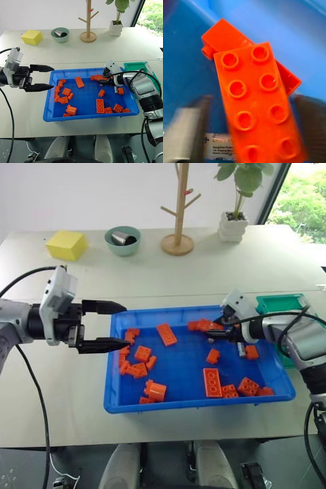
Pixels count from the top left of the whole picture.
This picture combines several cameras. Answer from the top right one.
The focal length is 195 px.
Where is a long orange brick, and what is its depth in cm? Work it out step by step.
Pixel: (257, 108)
Opposite edges: (226, 115), (288, 101)
Size in the image = sqrt((288 - 226)^2 + (115 - 101)^2) = 64 px
Physical size ≈ 3.0 cm
Depth = focal length * physical size / size in the image = 195 * 3.0 / 64 = 9.1 cm
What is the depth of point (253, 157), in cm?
8.6
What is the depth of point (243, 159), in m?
0.084
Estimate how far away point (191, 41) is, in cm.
13.3
